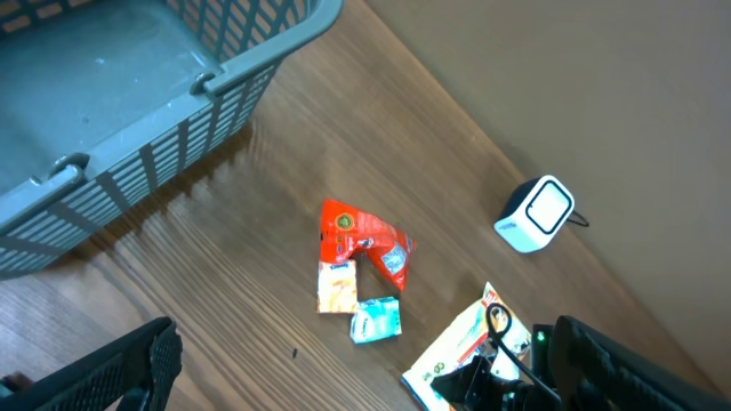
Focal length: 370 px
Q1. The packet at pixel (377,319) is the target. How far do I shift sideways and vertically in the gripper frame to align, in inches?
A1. 0.6 inches to the right / 11.9 inches down

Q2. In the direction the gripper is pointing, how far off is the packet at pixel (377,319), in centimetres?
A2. 32.9 centimetres

